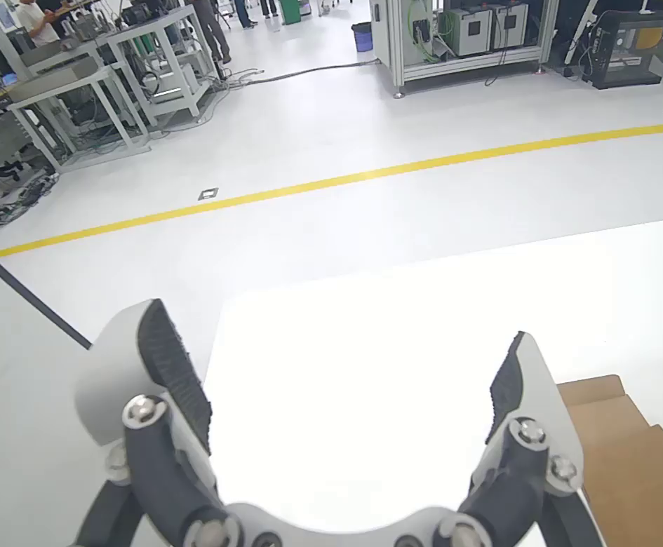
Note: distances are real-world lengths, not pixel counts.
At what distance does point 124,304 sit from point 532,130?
247.0 cm

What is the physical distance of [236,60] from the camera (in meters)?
4.855

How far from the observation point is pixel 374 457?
28.3cm

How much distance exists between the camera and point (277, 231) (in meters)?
1.792

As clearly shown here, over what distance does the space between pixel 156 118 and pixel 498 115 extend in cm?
319.1

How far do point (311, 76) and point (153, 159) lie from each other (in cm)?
181.7

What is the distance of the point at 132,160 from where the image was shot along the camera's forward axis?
3026 millimetres

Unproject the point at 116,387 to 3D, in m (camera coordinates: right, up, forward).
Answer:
(-0.056, -0.029, 0.083)

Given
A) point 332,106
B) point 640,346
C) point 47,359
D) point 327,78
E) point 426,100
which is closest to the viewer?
point 640,346

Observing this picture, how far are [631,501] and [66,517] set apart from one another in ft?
2.065

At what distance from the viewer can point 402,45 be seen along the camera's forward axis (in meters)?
2.572

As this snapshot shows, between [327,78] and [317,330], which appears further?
[327,78]

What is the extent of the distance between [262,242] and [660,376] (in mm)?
1636

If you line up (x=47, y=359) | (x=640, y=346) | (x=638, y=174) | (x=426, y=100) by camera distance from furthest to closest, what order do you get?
(x=426, y=100), (x=638, y=174), (x=47, y=359), (x=640, y=346)

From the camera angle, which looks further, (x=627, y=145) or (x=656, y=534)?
(x=627, y=145)

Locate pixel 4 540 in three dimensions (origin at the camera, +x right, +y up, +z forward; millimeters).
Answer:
(-367, -292, 310)

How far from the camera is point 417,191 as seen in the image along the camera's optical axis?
178.9 centimetres

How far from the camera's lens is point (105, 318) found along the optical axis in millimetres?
1595

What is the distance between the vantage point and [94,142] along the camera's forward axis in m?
3.517

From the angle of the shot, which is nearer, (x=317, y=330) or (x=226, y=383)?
(x=226, y=383)

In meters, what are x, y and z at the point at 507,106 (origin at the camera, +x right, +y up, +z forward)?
(1.175, 1.113, 2.309)

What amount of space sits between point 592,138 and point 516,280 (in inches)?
80.84

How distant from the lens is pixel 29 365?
430mm
